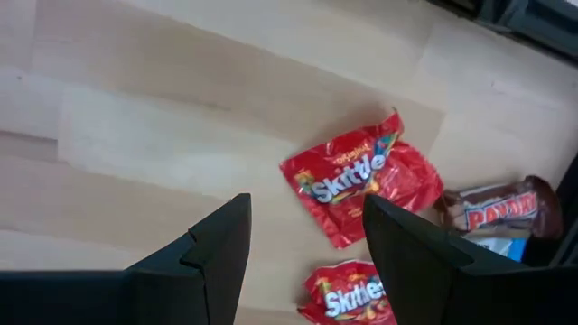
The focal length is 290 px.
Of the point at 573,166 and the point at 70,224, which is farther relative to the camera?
the point at 573,166

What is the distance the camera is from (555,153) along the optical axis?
20.5 centimetres

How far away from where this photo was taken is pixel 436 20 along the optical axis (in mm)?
164

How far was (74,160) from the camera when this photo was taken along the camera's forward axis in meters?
0.154

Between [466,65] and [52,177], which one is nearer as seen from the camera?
[52,177]

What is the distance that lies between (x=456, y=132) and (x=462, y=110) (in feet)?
0.046

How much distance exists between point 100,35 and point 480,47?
207 mm

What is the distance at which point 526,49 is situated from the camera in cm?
17.8

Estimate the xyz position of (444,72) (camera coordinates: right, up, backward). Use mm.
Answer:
(94, 53, -174)

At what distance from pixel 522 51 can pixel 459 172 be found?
0.271 ft

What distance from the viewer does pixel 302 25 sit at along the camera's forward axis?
6.04 inches

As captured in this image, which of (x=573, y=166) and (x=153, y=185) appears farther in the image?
(x=573, y=166)

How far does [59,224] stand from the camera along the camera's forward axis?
0.163 meters

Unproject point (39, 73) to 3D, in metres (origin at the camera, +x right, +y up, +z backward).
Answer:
(-0.120, 0.042, -0.140)

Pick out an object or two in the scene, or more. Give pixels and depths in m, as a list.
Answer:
- candy (366, 185): 0.173 m

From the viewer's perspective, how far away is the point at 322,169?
0.560 feet

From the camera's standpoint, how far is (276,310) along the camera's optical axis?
20.5cm

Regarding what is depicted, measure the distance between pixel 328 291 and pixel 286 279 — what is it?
0.030 meters
